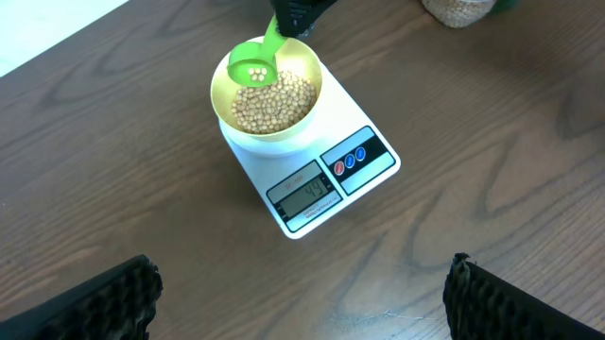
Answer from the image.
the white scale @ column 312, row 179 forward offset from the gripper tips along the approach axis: 0.230 m.
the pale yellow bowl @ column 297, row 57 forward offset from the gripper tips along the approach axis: 0.290 m.
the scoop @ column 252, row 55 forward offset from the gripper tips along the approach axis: 0.207 m.
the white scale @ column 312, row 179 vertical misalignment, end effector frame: Down 0.087 m.
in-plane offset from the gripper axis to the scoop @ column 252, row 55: Left 0.044 m; up 0.046 m.
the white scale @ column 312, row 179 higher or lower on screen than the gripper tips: Higher.
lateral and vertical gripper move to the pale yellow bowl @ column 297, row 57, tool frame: Left 0.009 m; up 0.036 m.
